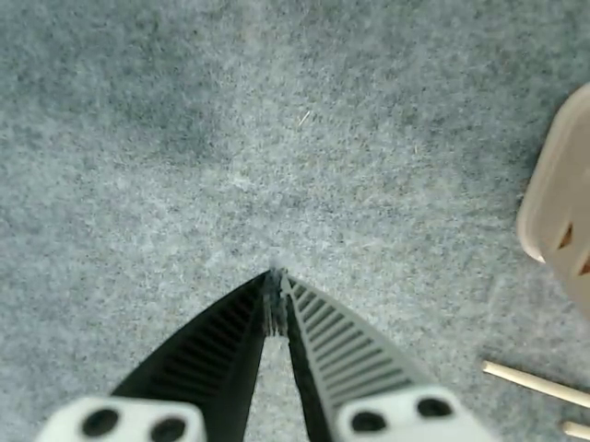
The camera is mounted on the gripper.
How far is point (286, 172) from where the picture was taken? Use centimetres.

15.5 centimetres

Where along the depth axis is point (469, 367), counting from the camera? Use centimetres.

18.1 centimetres

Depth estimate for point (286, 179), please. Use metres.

0.156 metres

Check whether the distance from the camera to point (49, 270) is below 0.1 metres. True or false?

false

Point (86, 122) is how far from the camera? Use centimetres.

15.1 centimetres

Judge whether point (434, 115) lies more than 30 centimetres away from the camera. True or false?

false

